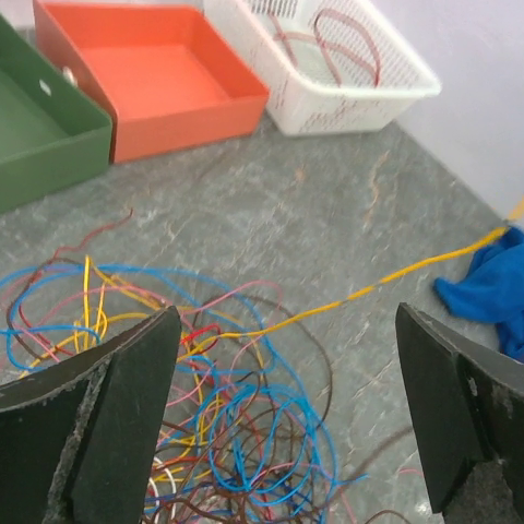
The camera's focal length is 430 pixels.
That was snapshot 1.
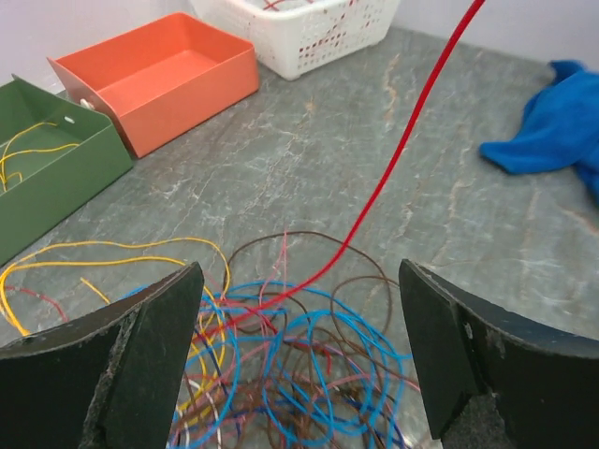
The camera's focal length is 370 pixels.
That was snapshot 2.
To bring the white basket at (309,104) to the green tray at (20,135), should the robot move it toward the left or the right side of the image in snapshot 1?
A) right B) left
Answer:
B
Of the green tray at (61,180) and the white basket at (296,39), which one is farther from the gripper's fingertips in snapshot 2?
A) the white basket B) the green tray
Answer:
A
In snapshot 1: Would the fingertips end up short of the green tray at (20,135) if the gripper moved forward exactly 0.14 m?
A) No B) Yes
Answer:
B
